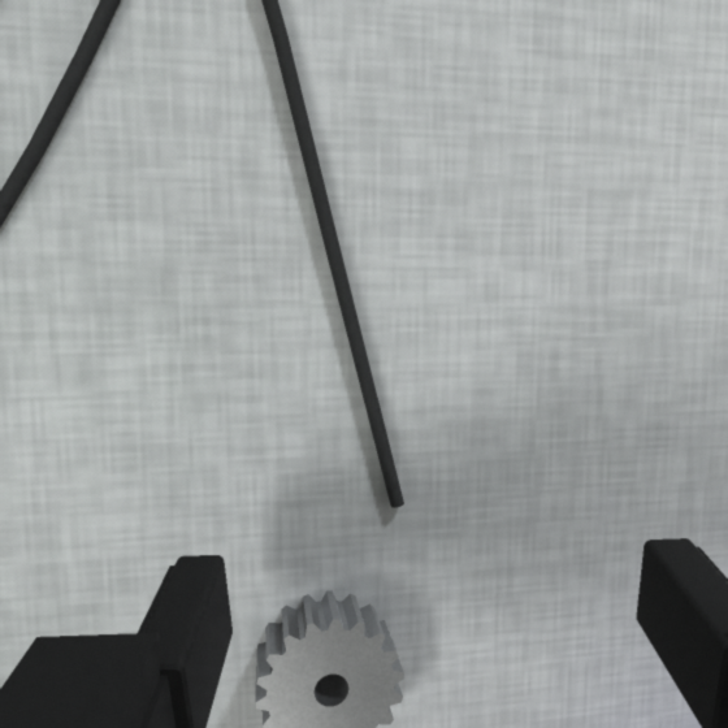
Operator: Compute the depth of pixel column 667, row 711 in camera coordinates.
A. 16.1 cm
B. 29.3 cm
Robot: A. 16.1 cm
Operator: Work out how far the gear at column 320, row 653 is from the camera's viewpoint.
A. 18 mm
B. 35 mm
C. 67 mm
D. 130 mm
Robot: D. 130 mm
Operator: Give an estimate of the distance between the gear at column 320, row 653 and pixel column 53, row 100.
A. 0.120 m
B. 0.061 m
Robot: A. 0.120 m
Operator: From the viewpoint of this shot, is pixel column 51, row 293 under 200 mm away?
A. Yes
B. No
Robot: A. Yes
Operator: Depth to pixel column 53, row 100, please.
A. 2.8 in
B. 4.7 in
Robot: B. 4.7 in
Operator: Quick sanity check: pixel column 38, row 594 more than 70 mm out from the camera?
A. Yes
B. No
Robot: A. Yes
